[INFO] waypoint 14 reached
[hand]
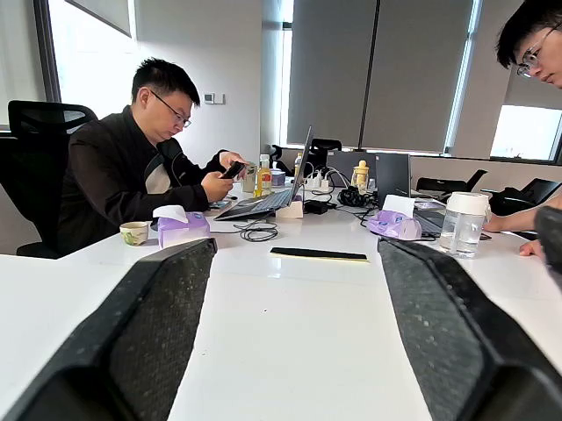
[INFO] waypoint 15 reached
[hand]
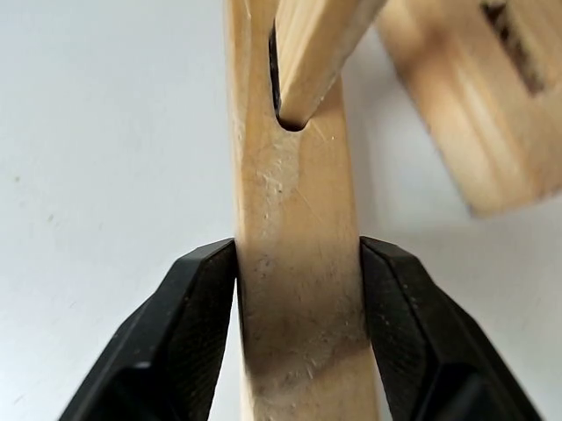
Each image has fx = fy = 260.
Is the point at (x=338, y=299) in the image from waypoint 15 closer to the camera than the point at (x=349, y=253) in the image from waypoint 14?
yes
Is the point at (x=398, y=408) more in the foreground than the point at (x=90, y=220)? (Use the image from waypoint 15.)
yes
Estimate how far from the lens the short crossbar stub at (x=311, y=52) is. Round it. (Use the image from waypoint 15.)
0.06 meters
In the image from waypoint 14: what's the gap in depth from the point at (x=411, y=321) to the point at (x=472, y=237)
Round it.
0.54 meters
